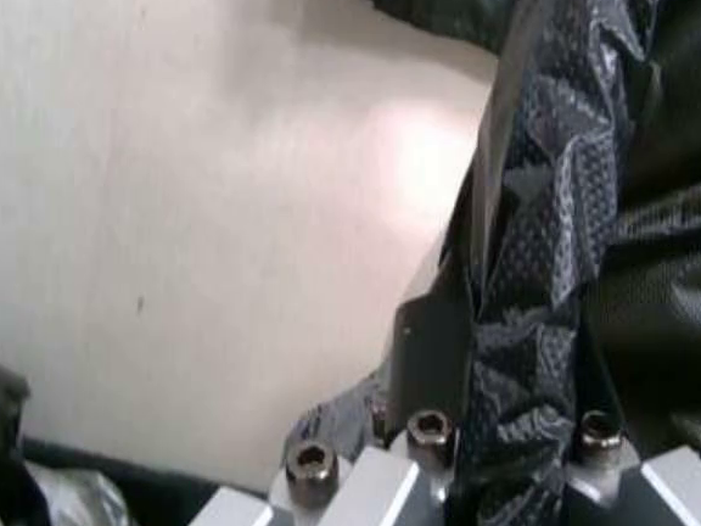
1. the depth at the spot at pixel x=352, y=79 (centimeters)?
Approx. 39.6 cm.
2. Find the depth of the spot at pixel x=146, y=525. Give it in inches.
Approx. 20.5 in.
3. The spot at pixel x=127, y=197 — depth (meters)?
Approx. 0.424 m.
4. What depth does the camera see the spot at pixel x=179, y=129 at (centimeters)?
Approx. 40.6 cm.
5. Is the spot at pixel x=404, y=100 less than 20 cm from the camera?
No.
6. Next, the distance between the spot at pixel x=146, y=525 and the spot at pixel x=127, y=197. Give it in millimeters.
Approx. 222 mm.
